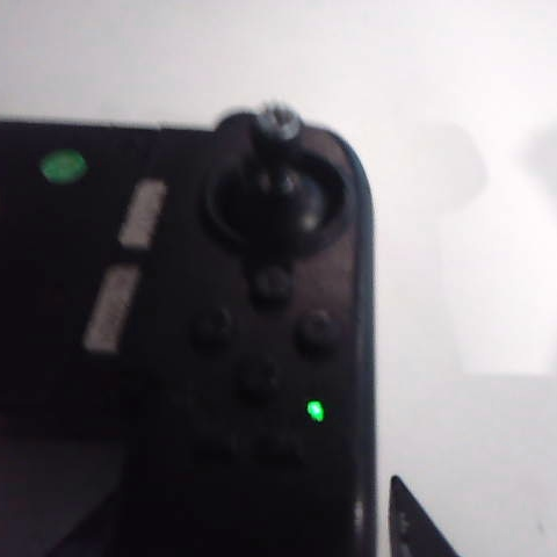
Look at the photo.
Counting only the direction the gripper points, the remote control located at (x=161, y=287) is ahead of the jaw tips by 2 centimeters.
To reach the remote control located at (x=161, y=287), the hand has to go left.
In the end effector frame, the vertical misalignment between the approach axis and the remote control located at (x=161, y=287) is 3 centimeters up.
